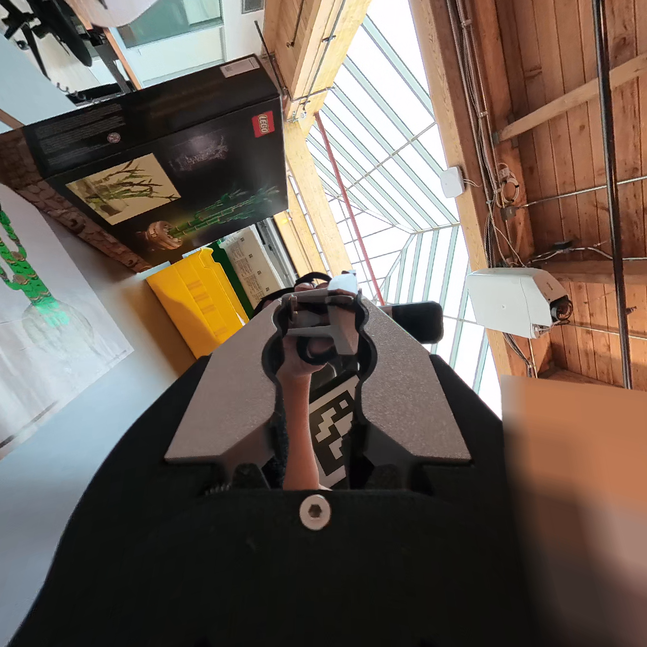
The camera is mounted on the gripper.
| distance from camera to point [533, 324] | 206 cm |
| Distance (point [626, 347], point [629, 376]) | 24 cm |
| point [626, 347] depth from viewpoint | 192 cm |
| point [496, 79] depth estimate | 222 cm |
